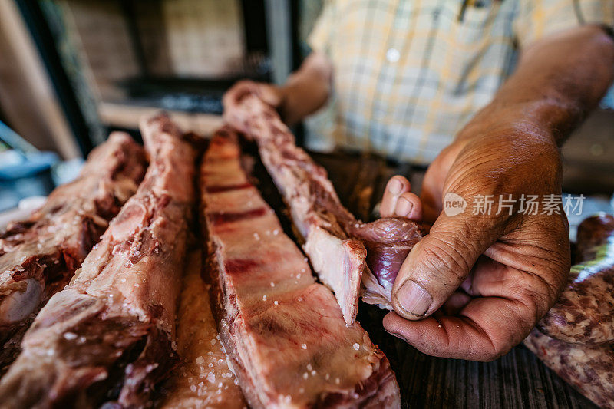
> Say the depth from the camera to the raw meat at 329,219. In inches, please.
Looks like 13.0 in.
